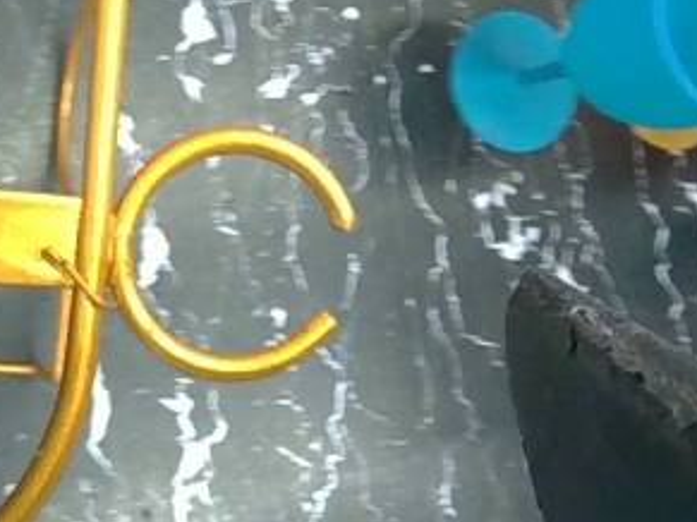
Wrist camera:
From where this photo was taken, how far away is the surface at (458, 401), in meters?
about 0.540 meters

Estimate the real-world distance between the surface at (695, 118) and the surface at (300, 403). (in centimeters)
about 22.2 centimeters

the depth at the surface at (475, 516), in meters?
about 0.546 meters

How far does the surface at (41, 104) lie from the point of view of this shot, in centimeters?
about 45.1 centimeters

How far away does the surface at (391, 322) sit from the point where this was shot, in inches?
about 20.6 inches

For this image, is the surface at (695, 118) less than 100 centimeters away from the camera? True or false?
true

